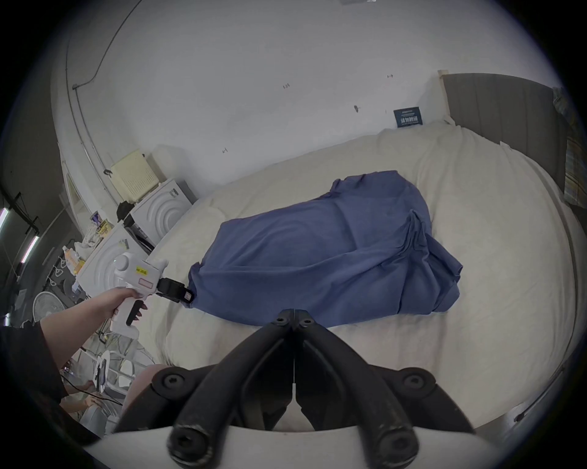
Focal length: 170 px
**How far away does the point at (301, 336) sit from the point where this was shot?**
8.0cm

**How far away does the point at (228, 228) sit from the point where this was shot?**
59.4cm

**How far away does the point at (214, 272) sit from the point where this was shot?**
41.2cm

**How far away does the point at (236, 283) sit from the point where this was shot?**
36.6cm

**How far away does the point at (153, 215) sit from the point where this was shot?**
111.5cm

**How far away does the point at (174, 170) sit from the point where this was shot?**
142.2cm

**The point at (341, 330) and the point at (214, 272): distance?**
33.7cm

